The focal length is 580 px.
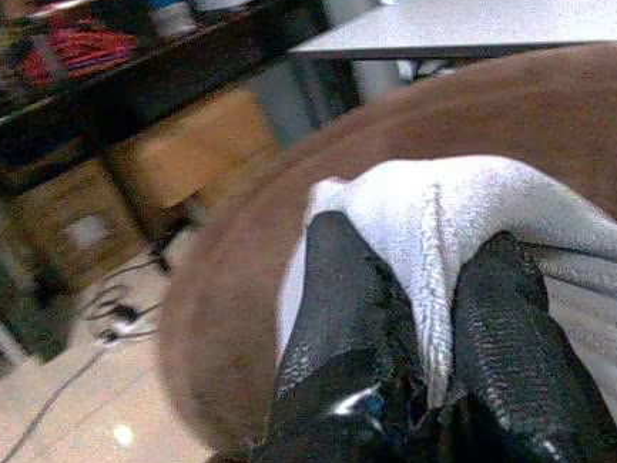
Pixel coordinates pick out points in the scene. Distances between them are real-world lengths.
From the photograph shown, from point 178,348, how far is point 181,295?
0.054 meters

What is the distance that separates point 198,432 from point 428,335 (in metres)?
0.624

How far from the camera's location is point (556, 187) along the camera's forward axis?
0.332ft

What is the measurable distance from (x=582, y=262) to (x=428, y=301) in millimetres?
54

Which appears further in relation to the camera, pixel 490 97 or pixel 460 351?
pixel 490 97

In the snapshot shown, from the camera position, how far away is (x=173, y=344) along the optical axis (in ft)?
2.060

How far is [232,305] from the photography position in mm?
620

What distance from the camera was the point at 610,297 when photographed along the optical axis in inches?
4.09

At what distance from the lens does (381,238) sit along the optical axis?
74mm

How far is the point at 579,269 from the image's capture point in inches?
4.07

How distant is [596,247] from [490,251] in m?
0.044

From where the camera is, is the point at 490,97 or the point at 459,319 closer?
the point at 459,319

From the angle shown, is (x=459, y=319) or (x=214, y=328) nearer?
(x=459, y=319)

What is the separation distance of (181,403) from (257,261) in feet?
0.554

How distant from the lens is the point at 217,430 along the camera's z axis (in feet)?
2.095

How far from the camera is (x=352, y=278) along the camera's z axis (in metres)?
0.068

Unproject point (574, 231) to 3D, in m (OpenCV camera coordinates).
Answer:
(0.048, 0.000, 0.101)

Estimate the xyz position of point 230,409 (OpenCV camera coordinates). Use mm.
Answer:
(-81, 186, 632)

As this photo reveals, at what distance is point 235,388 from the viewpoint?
24.74 inches

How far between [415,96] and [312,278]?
1.819ft

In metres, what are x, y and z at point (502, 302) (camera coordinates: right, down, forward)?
(0.022, 0.008, 0.064)
